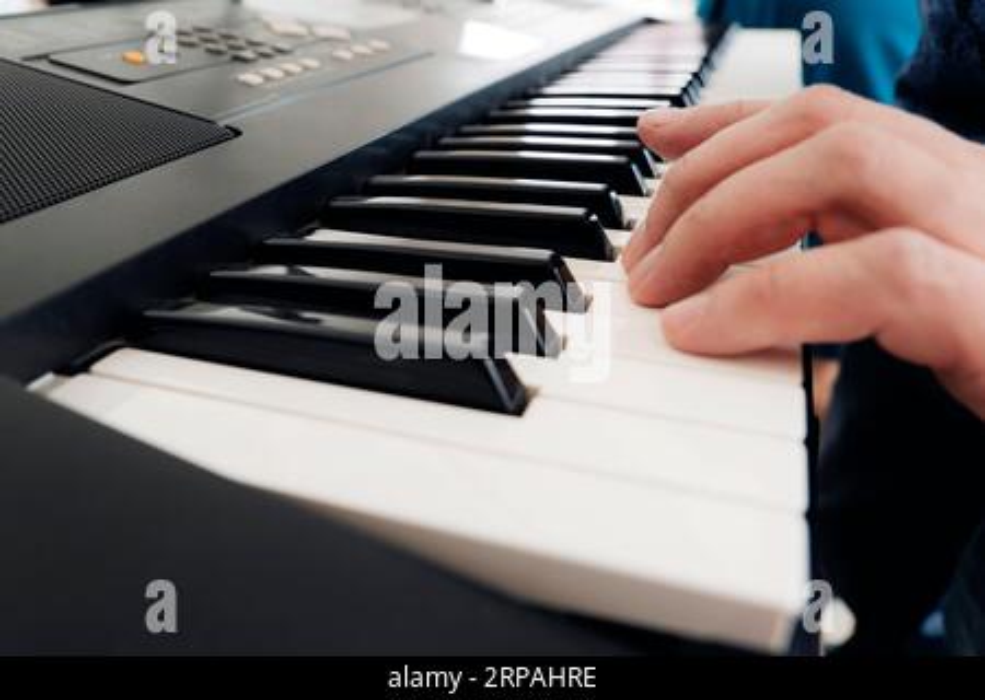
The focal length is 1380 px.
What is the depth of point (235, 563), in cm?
21.7
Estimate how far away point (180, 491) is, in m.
0.224
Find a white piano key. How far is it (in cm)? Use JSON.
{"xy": [497, 515], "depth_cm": 22.7}
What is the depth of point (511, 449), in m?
0.244
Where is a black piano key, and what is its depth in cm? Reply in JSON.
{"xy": [338, 353], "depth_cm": 26.7}
